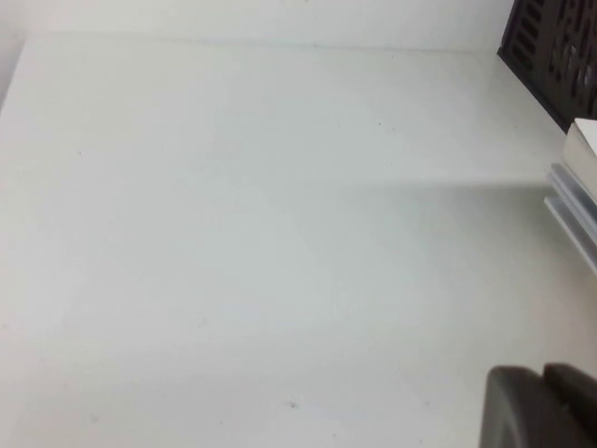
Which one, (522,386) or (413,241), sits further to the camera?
(413,241)

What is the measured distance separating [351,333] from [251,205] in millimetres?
115

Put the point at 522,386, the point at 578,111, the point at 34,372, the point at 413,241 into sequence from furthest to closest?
the point at 578,111 > the point at 413,241 > the point at 34,372 > the point at 522,386

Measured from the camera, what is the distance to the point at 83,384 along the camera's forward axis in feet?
0.976

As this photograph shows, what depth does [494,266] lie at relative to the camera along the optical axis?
1.321 feet

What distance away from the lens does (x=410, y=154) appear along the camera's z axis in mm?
491

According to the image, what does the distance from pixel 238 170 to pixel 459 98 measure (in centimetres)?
22.6

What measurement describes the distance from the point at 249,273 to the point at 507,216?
0.595ft

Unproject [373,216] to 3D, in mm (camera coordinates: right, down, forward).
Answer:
(47, -5, 425)

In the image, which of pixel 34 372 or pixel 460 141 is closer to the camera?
pixel 34 372

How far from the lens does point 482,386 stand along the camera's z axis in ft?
1.075

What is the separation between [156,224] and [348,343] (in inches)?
5.29

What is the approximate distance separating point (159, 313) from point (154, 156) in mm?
144

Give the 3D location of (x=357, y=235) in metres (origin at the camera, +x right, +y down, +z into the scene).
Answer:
(0.036, 0.007, 0.409)

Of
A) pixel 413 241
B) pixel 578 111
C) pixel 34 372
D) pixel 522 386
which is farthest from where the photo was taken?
pixel 578 111

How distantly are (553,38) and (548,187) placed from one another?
6.10 inches

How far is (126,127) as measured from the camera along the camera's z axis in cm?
47.0

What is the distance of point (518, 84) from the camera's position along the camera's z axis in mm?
606

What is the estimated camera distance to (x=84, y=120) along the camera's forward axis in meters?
0.470

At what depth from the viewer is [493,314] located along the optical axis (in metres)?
0.370

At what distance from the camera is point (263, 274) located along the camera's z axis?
1.213 feet

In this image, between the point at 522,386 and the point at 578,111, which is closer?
the point at 522,386

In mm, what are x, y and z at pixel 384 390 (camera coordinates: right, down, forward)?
(40, 78, 318)
